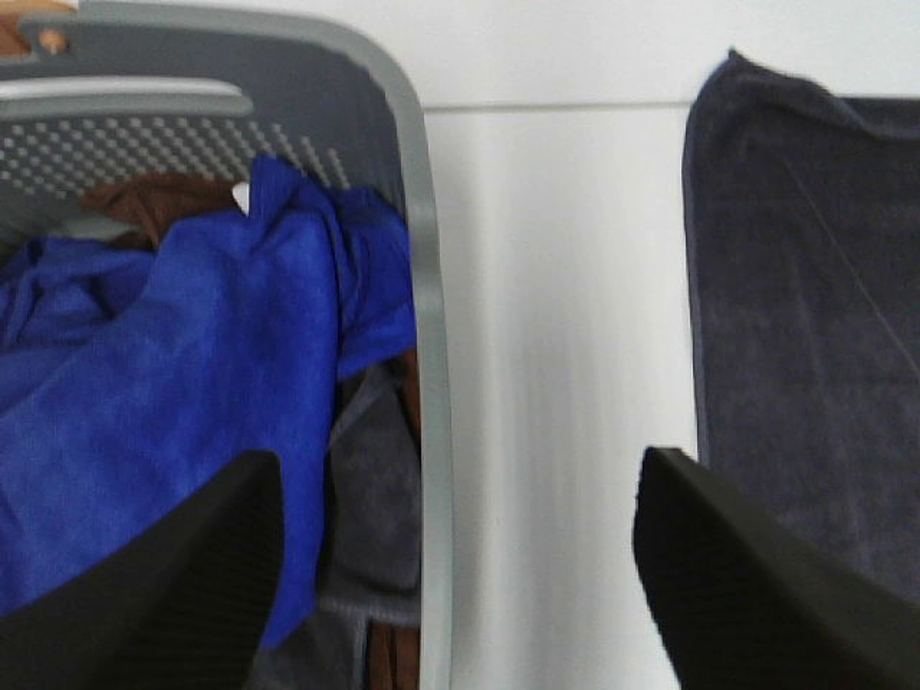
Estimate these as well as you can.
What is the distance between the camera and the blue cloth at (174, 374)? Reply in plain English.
The camera is 312 millimetres from the blue cloth at (174, 374).
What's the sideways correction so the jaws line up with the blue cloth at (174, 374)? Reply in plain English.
121 millimetres to the left, approximately.
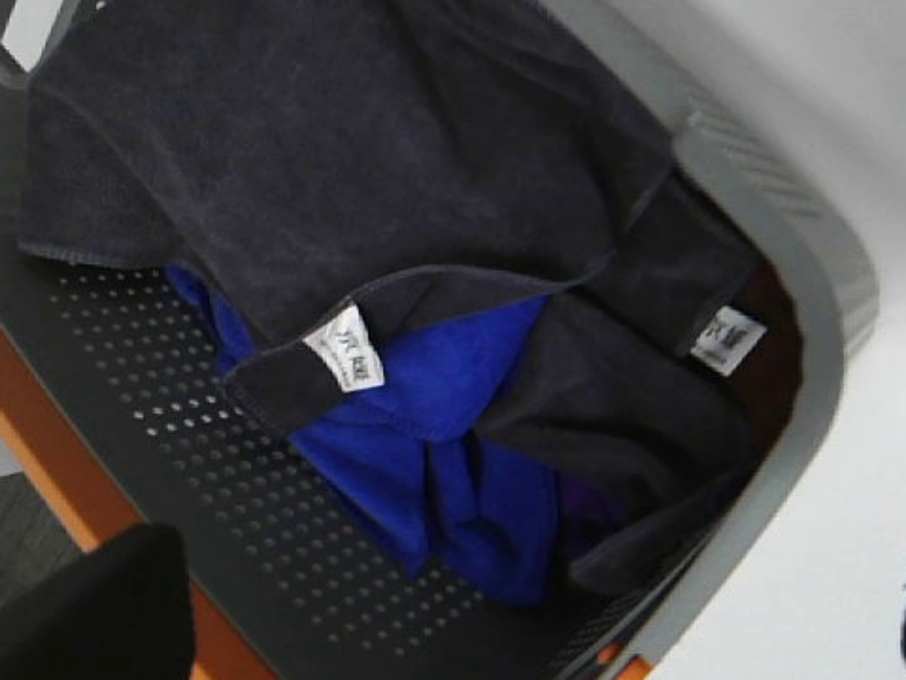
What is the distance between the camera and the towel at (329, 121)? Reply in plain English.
The camera is 385 millimetres from the towel at (329, 121).
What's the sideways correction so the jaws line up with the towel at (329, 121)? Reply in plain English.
87 millimetres to the left, approximately.
